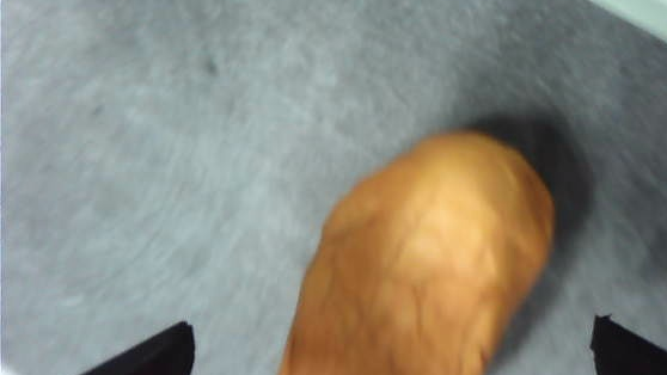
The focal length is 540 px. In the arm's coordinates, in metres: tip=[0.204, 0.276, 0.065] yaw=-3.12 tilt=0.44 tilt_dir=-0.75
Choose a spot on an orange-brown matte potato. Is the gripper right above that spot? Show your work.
Orange-brown matte potato: at (434, 249)
Spot straight below the gripper: (396, 337)
Error right in the image ≈ 0.010 m
Error up in the image ≈ 0.022 m
Image right, in the arm's axes = (cos(yaw), sin(yaw)) = (cos(-3.12), sin(-3.12)) = (-1.000, -0.022)
Image up, in the arm's axes = (-sin(yaw), cos(yaw)) = (0.022, -1.000)
Move = error right × image right + error up × image up = 0.010 × (-1.000, -0.022) + 0.022 × (0.022, -1.000) = (-0.010, -0.022) m
Target = tip + move = (0.204, 0.276) + (-0.010, -0.022) = (0.194, 0.254) m
Distance to move = √((-0.010)² + (-0.022)²) = 0.024 m
Lined up (within 0.02 m)? 0.024 ≥ 0.02, so no
